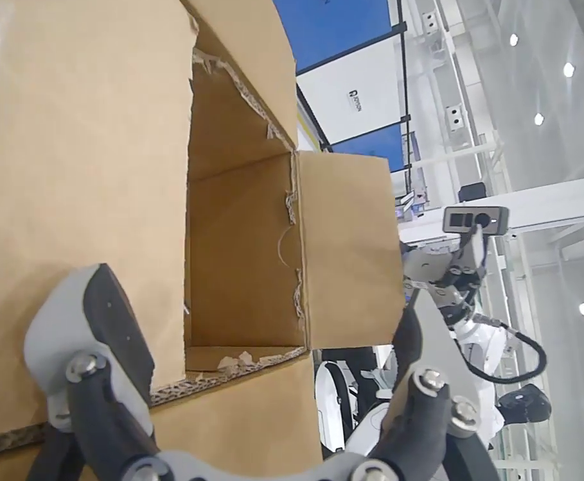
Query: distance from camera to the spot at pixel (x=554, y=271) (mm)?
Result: About 5586 mm
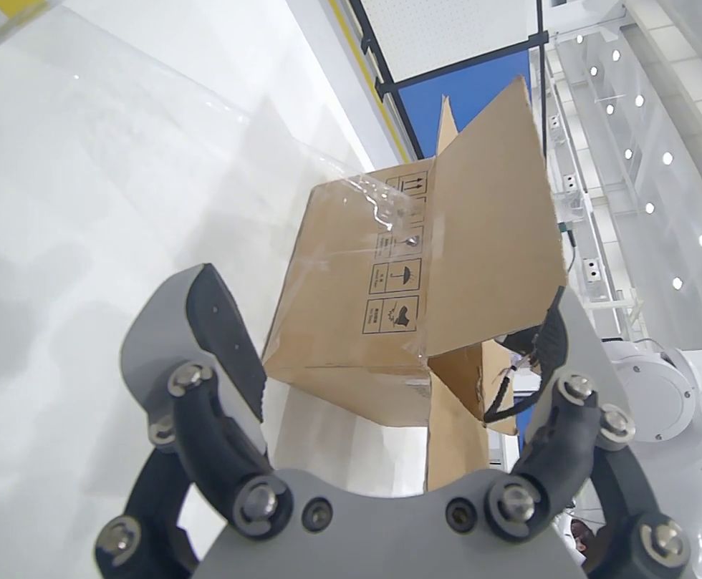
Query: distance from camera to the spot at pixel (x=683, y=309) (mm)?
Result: About 4575 mm
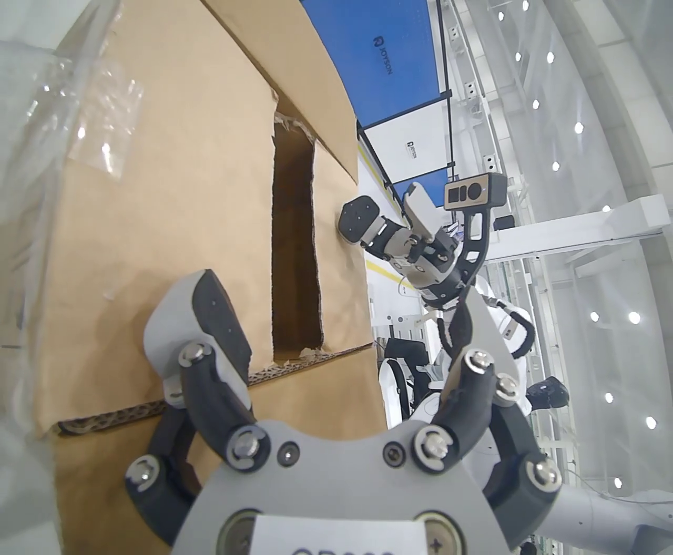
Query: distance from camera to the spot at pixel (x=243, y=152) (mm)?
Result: About 165 mm
